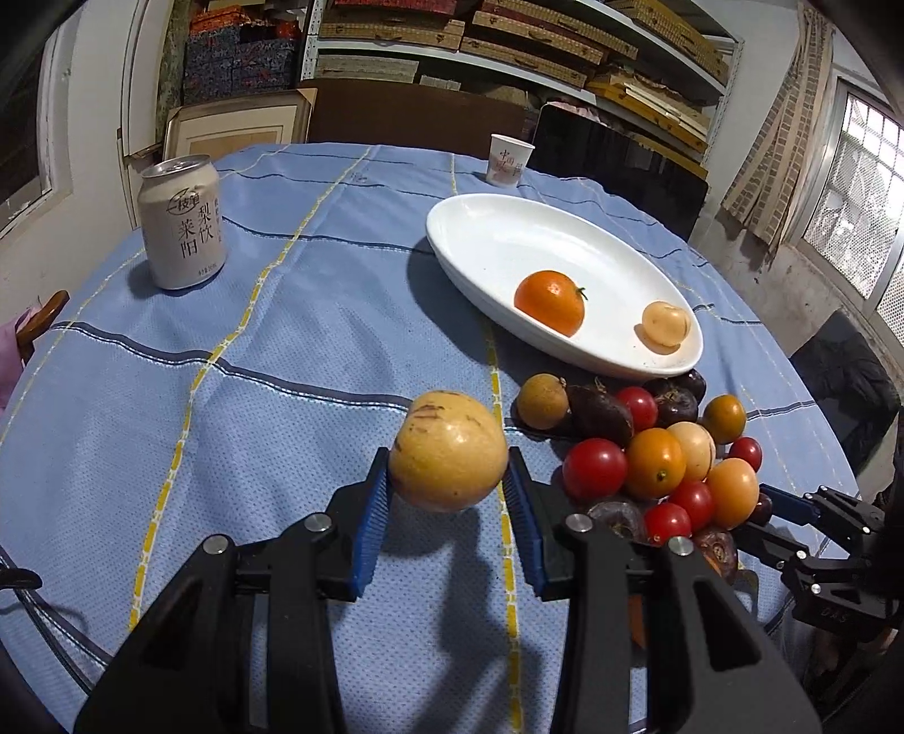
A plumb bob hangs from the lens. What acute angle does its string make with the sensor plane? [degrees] 44
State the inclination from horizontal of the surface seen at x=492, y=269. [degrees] 1
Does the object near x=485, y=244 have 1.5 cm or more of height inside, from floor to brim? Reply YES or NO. YES.
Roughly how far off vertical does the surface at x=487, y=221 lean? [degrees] 60
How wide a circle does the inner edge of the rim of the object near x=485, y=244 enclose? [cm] 24.8
